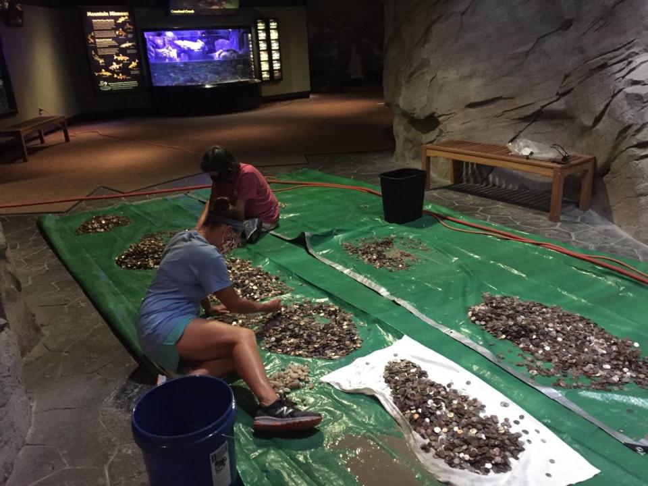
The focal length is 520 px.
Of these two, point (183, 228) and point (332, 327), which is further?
point (183, 228)

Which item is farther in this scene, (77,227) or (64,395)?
(77,227)

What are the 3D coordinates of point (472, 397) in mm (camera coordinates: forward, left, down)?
(2395, -683, 714)

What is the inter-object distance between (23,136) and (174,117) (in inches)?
210

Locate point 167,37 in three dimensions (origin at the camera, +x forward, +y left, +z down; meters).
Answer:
(13.69, 4.13, -5.41)

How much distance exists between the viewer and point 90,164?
827 cm

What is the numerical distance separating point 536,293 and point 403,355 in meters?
1.19

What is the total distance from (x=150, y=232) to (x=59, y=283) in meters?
1.02

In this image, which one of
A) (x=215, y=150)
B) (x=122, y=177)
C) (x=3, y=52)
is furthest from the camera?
(x=3, y=52)

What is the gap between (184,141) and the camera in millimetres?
9906

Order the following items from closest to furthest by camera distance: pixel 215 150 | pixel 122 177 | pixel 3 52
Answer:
pixel 215 150, pixel 122 177, pixel 3 52

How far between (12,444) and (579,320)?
2.92 m

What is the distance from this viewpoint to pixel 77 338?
319 cm

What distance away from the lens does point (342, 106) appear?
45.0 ft

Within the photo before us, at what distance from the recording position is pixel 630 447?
212 cm

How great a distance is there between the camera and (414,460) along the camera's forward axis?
211cm

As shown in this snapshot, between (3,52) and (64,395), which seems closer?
(64,395)

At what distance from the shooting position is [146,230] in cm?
486

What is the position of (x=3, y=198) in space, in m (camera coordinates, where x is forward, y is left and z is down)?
(6.51, 4.01, -0.56)

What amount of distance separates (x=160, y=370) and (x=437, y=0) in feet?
18.7

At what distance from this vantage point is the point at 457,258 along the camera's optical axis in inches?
155

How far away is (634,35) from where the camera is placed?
190 inches

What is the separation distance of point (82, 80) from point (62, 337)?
11.7 metres
